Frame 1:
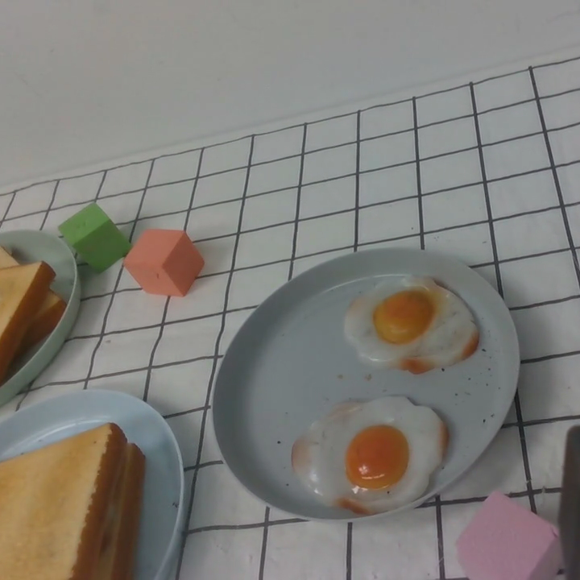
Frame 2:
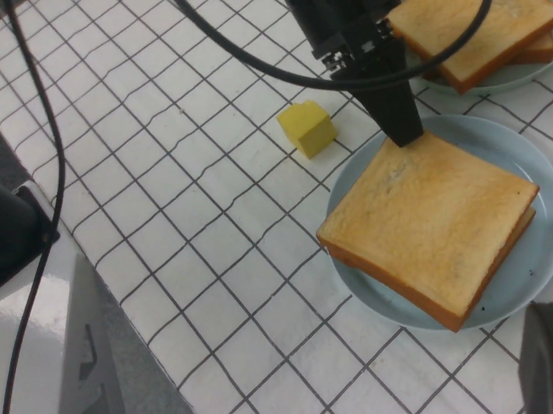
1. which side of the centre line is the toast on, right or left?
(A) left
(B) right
B
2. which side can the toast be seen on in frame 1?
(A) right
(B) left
B
